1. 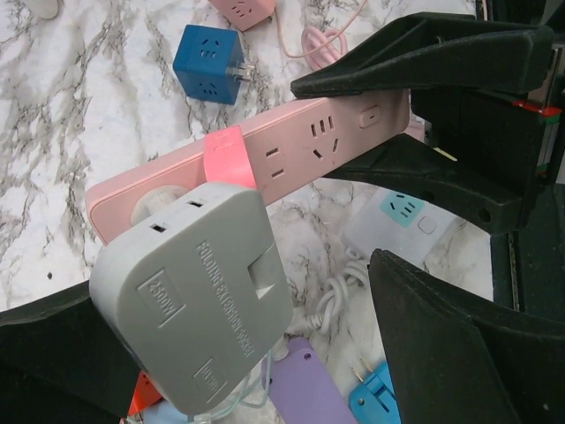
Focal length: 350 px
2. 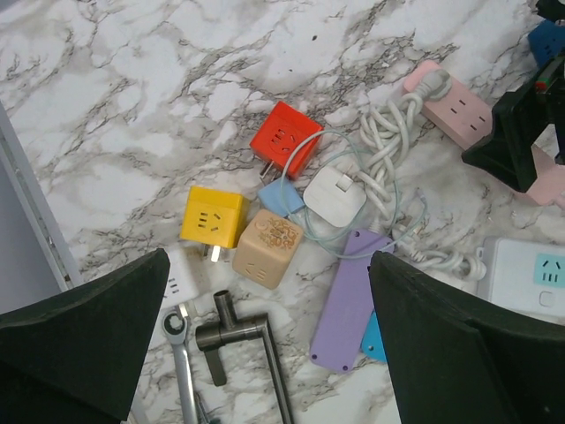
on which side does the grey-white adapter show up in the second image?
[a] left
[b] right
[b] right
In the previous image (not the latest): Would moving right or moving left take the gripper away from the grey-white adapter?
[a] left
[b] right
[b] right
